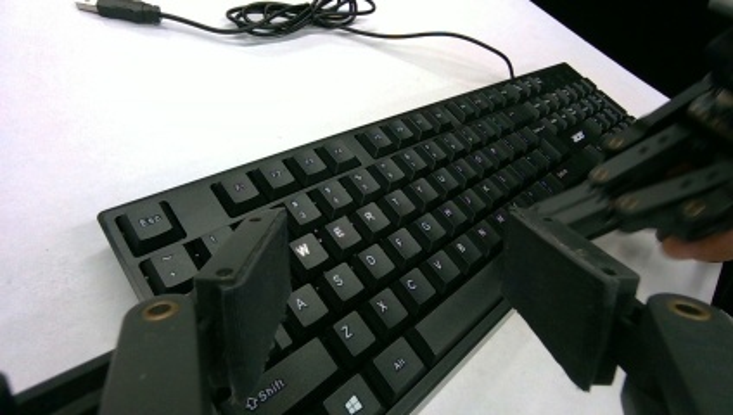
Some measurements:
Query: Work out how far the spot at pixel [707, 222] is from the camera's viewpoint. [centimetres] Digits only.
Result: 15.7
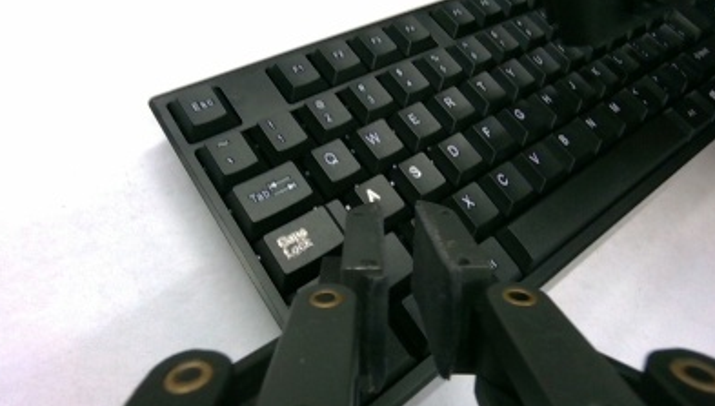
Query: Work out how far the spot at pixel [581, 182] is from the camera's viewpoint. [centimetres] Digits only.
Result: 15.1
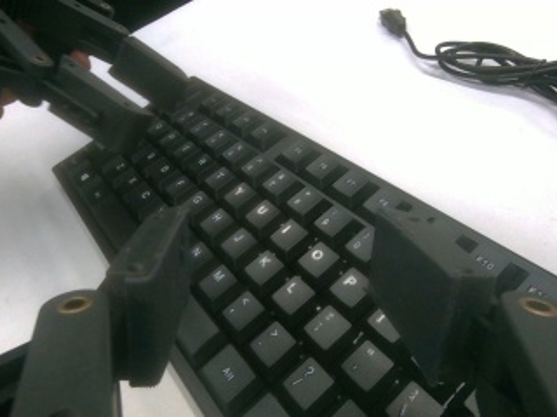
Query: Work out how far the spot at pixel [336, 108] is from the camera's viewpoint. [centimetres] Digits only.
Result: 26.5
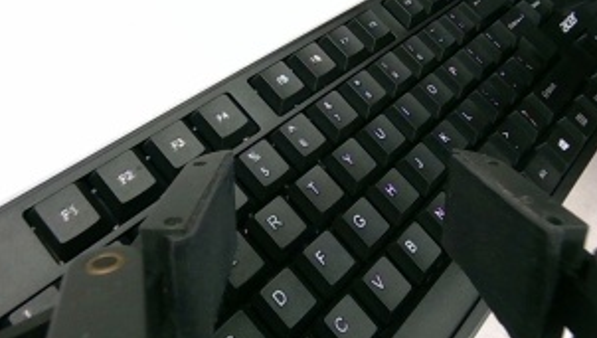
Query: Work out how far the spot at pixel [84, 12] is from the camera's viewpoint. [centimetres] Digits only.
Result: 18.0
